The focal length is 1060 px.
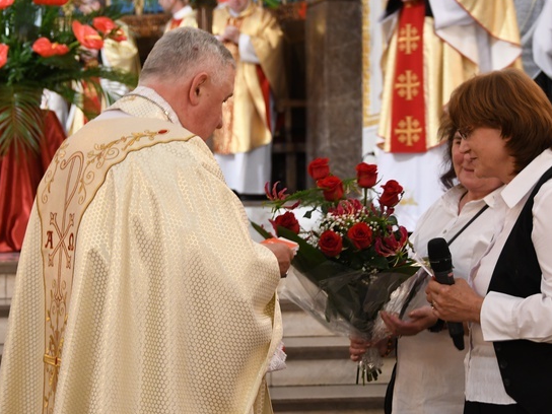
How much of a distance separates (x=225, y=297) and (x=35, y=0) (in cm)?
454

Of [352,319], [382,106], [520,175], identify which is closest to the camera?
[520,175]

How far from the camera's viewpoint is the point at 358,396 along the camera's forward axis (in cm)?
511

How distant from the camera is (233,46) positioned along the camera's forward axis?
1013 cm

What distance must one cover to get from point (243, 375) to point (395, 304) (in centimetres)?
53

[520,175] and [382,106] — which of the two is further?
[382,106]

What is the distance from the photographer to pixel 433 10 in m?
7.25

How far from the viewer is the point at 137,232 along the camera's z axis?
8.74ft

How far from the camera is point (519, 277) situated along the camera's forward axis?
2500 mm

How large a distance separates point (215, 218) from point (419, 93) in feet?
16.5

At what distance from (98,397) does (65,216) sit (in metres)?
0.51

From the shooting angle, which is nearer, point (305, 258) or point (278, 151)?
point (305, 258)

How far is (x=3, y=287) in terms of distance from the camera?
240 inches

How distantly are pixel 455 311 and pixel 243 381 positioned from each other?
1.90 feet

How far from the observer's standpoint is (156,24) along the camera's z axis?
12220mm

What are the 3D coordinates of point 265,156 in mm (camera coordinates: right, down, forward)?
(-106, -500, 10610)

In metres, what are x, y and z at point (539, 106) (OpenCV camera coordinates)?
(0.64, -0.25, 2.58)

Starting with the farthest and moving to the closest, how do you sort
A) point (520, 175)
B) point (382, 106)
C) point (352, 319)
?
point (382, 106), point (352, 319), point (520, 175)

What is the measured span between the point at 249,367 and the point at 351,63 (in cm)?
726

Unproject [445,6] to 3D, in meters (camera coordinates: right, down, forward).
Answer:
(1.16, -1.36, 7.21)

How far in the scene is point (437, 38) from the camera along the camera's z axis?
7365 millimetres

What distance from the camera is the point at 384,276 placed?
2.89 m
